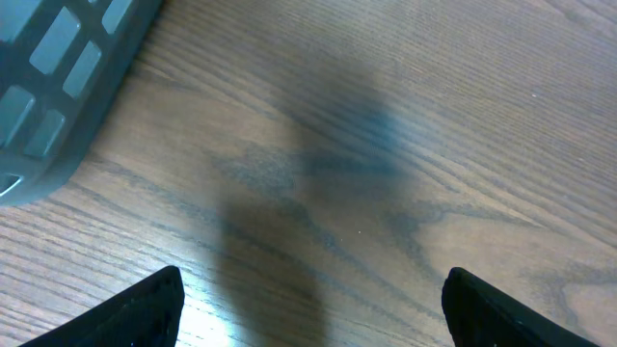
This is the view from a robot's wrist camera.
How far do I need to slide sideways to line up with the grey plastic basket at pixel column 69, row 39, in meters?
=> My estimate is 0.101 meters to the left.
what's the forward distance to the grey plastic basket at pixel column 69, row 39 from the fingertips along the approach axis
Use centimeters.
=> 7.2 centimeters.
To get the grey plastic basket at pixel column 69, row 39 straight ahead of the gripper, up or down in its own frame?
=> Move up.
